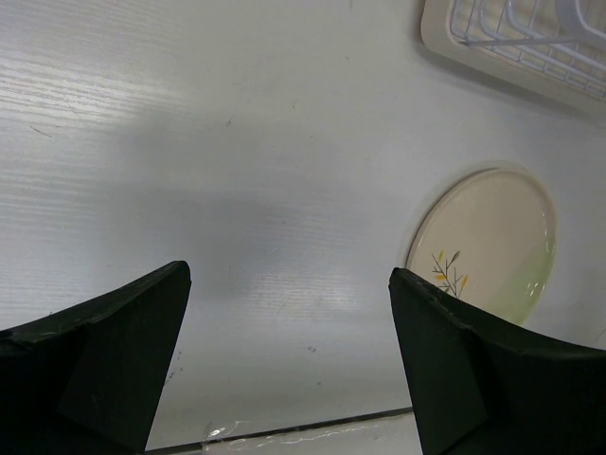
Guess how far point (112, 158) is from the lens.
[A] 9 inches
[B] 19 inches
[A] 9 inches
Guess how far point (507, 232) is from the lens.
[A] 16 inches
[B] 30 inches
[A] 16 inches
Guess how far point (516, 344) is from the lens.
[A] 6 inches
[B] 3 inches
[B] 3 inches
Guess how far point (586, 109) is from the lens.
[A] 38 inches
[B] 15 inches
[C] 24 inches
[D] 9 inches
[B] 15 inches
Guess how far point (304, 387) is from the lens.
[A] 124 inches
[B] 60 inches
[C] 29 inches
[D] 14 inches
[D] 14 inches
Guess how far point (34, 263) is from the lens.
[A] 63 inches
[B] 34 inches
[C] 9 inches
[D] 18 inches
[C] 9 inches
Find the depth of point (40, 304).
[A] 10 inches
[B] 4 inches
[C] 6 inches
[A] 10 inches
